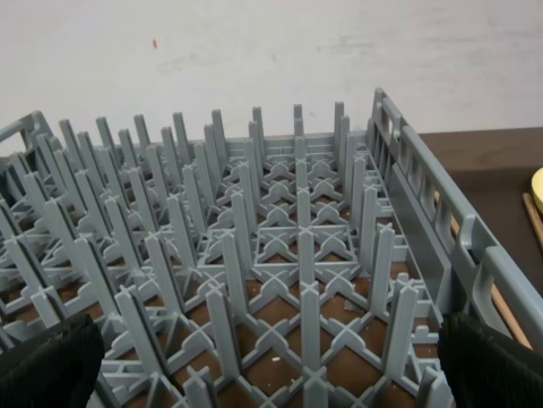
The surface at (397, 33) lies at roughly 52.3 centimetres from the camera.
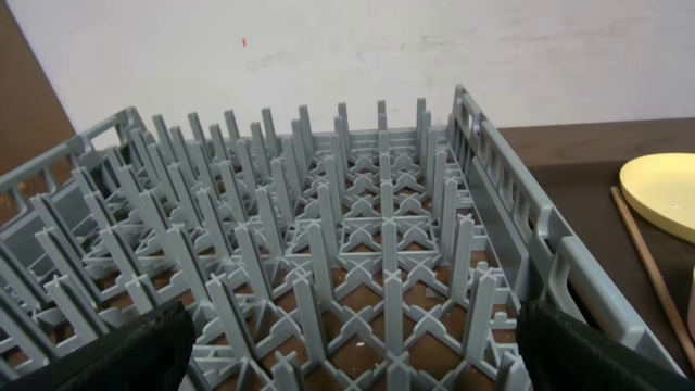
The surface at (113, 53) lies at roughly 55.5 centimetres from the camera.
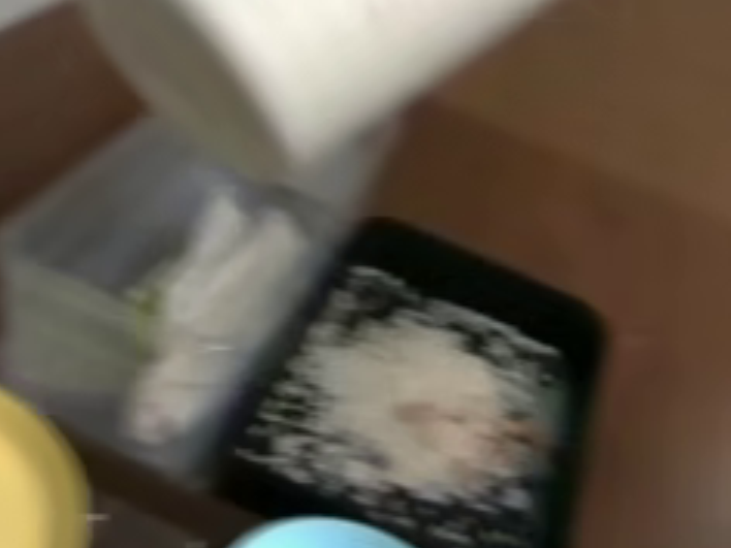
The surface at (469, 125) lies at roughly 100.1 centimetres from the camera.
